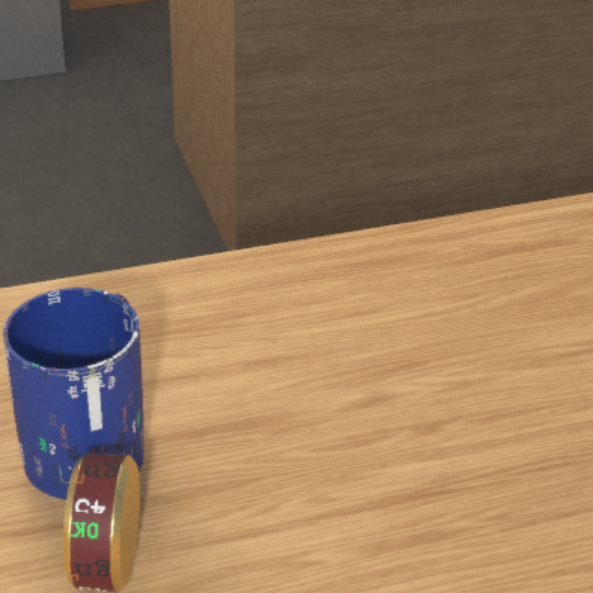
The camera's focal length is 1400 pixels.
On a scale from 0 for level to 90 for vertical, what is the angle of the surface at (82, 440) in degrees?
89
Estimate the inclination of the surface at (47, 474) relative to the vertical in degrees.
2
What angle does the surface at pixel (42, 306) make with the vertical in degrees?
1
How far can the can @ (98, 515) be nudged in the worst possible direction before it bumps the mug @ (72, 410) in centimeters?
1.8
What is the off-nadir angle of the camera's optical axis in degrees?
53
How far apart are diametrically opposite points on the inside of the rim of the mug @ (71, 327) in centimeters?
8.6
